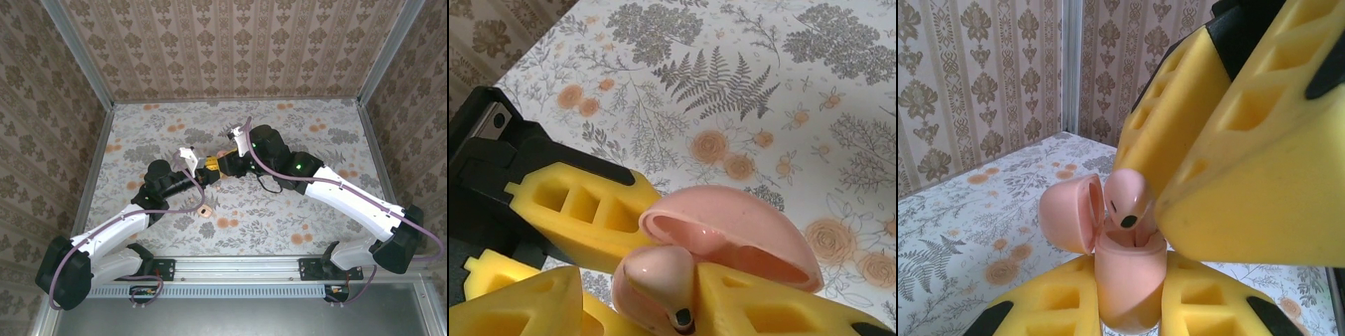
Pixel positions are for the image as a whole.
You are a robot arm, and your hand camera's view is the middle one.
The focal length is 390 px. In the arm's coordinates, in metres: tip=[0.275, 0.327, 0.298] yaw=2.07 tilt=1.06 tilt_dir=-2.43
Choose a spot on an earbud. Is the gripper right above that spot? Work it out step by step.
Earbud: at (662, 279)
Where the gripper would land: (637, 282)
Gap right in the picture ≈ 0.009 m
Gap up in the picture ≈ -0.003 m
Picture right, in the arm's axes = (cos(yaw), sin(yaw)) = (cos(2.07), sin(2.07)) = (-0.479, 0.878)
Picture up, in the arm's axes = (-sin(yaw), cos(yaw)) = (-0.878, -0.479)
Move = gap right · picture right + gap up · picture up = 0.009 · (-0.479, 0.878) + (-0.003) · (-0.878, -0.479) = (-0.002, 0.009) m
Goal = tip + move = (0.275, 0.327) + (-0.002, 0.009) = (0.273, 0.336) m
Distance to move = √((-0.002)² + 0.009²) = 0.009 m
Lined up (within 0.02 m)? 0.009 < 0.02, so yes
